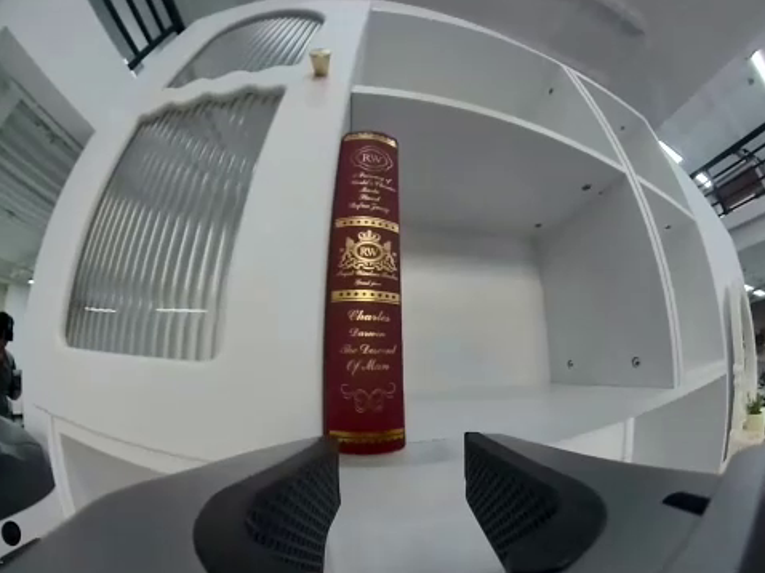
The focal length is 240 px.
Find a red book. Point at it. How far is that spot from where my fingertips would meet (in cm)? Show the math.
Where the fingertips would meet: pixel (423, 426), depth ≈ 11.0 cm
Red book: pixel (367, 288), depth ≈ 14.0 cm
Forward = object depth − fingertip depth = 14.0 − 11.0 = 3.0 cm
Right of the fingertips ≈ -3.1 cm
Down from the fingertips ≈ -6.9 cm
Straight-line distance = √(forward² + right² + down²) = √(3.0² + (-3.1)² + (-6.9)²) = 8.1 cm
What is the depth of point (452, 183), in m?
0.33
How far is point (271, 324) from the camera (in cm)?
12.6
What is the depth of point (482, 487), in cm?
7.7
